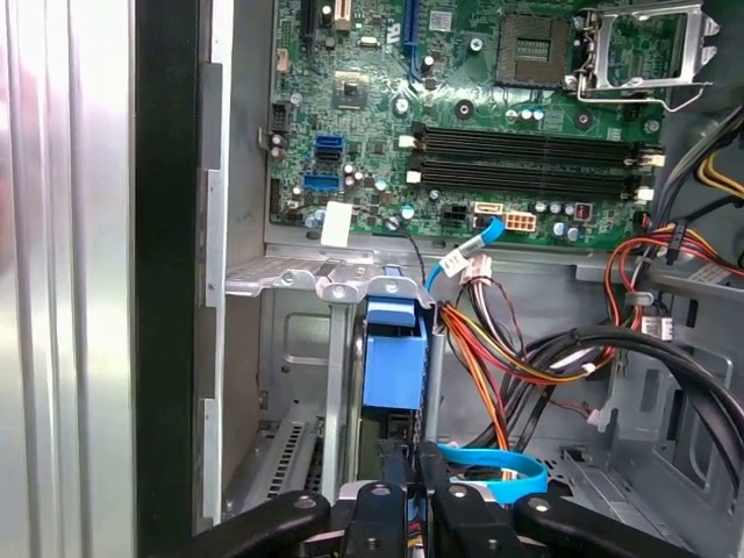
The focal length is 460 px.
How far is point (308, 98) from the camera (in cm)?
28.5
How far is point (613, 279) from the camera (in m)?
0.30
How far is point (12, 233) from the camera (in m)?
0.32
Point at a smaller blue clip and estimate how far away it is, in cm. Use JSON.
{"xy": [507, 491], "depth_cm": 16.3}
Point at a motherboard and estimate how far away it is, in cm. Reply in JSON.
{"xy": [433, 115], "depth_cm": 28.7}
